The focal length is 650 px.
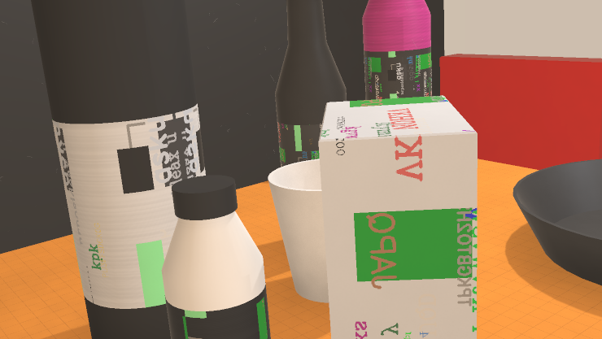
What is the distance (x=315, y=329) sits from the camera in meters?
0.44

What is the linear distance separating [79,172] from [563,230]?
1.071 ft

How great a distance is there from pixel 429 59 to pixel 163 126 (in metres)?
0.43

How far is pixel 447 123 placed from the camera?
29.0 centimetres

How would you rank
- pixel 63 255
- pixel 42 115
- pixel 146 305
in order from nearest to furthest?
pixel 146 305 → pixel 63 255 → pixel 42 115

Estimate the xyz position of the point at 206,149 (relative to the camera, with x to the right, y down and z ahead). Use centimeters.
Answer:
(-15.1, -3.1, 104.2)

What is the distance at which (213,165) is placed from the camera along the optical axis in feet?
3.46

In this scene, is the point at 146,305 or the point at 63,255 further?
the point at 63,255

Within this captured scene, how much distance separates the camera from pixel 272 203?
71.0 centimetres

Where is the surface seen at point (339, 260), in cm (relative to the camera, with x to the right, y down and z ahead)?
(1.7, 4.0, 28.9)

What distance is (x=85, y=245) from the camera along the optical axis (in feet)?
1.30

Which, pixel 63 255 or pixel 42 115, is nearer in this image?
pixel 63 255

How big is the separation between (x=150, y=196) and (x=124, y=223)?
0.02 m

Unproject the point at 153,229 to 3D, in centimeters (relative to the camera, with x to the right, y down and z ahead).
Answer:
(-8.8, 3.6, 38.7)

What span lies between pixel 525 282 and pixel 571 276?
0.04m

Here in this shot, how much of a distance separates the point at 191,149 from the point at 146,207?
0.04 metres

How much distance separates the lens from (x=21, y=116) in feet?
2.83

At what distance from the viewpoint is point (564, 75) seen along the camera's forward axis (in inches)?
76.02

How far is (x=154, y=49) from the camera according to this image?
14.49 inches

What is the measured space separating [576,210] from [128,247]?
41.7cm

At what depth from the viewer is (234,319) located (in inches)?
11.96

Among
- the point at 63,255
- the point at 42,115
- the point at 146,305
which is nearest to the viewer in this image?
the point at 146,305
